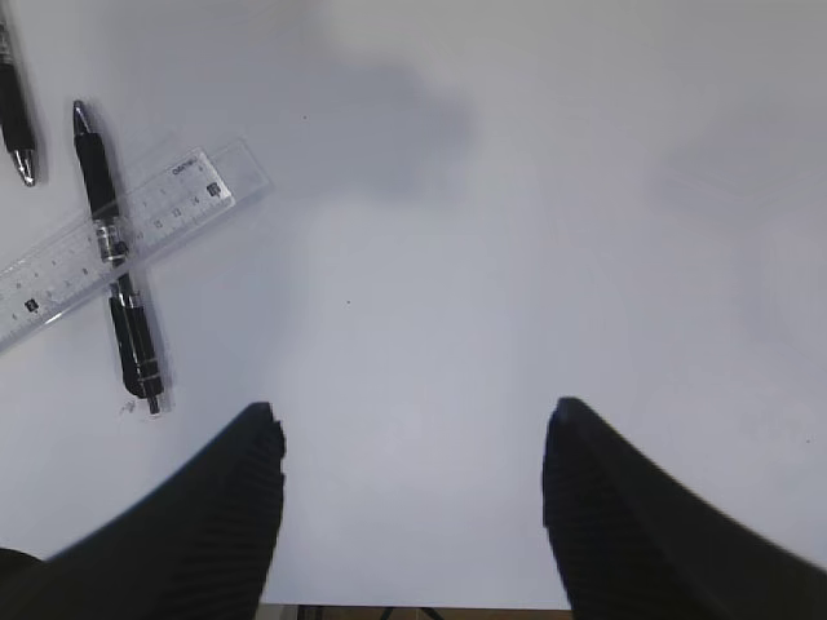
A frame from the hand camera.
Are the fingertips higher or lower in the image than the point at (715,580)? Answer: higher
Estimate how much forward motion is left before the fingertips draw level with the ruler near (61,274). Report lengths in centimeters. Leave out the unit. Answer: 17.2
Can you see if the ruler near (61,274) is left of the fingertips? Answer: yes
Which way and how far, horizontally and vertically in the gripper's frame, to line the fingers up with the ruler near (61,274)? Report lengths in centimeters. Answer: left 15.6, down 4.3
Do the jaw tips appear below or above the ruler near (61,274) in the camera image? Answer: below
